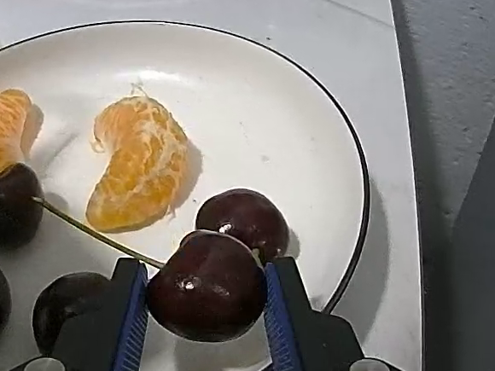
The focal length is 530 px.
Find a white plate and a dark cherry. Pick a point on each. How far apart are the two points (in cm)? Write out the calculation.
White plate: at (261, 124), depth ~ 21.0 cm
Dark cherry: at (209, 293), depth ~ 11.0 cm
Offset across the image ~ 4.4 cm
Depth offset = 21.0 - 11.0 = 10.0 cm
Straight-line distance = sqrt(offset across the image**2 + depth offset**2) = sqrt(4.4**2 + 10.0**2) = 10.9 cm
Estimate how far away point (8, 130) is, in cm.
20.6
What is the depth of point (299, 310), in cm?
9.9
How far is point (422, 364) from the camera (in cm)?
14.2
